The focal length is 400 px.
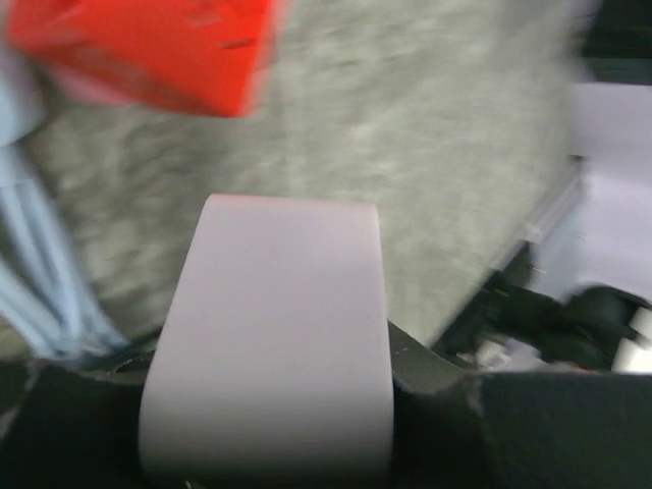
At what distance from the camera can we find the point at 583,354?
0.388 m

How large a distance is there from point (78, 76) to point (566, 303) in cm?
45.8

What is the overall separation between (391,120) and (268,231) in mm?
256

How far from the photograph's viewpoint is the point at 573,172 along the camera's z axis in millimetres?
598

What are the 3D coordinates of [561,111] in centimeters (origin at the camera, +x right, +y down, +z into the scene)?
(31.5, -18.0, 52.4)

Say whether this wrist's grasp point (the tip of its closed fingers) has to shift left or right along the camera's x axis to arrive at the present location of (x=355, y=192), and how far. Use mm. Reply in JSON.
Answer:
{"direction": "right", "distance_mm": 30}

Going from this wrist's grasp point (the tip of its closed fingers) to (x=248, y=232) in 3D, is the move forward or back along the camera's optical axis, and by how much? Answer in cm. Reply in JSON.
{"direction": "back", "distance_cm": 5.8}

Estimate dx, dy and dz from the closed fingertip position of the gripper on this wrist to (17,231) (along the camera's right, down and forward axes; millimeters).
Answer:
(-123, -24, 17)

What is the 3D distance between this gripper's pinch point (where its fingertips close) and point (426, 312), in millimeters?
294

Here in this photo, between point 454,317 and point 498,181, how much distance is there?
16.3 cm

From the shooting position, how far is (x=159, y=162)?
0.694ft

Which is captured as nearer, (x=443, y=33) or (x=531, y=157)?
(x=443, y=33)

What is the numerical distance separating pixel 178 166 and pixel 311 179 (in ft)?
0.307

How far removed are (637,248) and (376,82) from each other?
582 mm

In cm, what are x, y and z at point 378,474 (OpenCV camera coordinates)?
(0.4, 1.7, 2.9)

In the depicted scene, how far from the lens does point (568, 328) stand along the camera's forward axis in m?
0.402

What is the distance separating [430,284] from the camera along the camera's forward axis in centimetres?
40.8

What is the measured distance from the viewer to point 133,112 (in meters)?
0.198

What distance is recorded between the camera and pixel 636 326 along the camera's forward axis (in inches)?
14.83

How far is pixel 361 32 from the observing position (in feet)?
0.917

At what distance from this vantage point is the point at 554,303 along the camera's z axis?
0.439m

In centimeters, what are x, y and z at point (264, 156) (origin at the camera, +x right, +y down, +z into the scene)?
(-3.8, -5.7, 25.2)

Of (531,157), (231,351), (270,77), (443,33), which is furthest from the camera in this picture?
(531,157)

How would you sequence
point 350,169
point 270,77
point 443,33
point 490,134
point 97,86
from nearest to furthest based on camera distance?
point 97,86
point 270,77
point 350,169
point 443,33
point 490,134

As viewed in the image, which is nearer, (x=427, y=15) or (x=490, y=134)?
(x=427, y=15)

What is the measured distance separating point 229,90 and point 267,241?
0.076m
